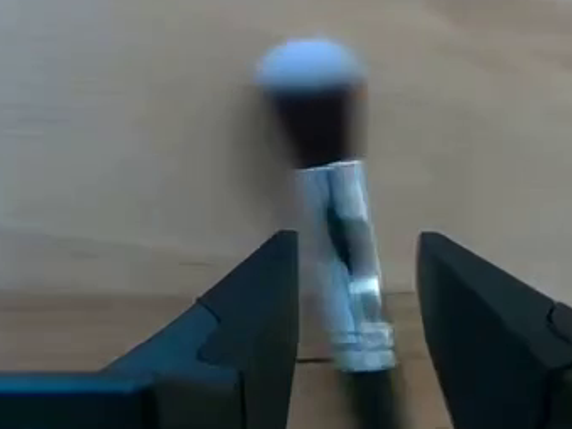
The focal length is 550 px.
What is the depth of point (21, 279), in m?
0.113
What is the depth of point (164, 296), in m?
0.118
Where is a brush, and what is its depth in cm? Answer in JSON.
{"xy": [311, 73], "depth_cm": 11.3}
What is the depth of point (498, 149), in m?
0.125
